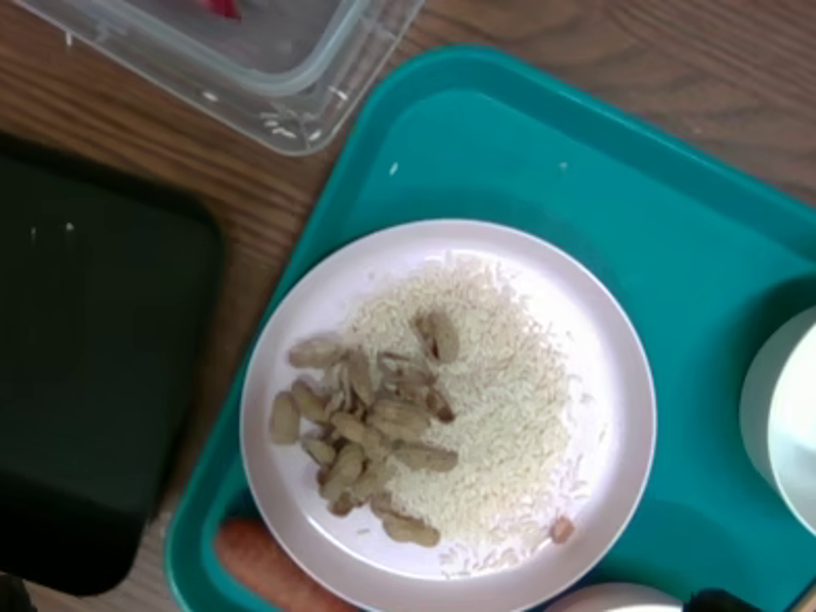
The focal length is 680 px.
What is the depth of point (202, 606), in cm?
33.2
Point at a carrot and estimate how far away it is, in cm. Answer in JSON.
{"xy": [255, 558], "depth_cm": 31.1}
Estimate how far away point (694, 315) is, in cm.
31.2
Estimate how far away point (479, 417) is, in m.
0.307
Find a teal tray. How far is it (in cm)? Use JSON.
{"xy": [486, 144], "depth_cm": 30.5}
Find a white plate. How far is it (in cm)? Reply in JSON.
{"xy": [392, 575], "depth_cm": 33.1}
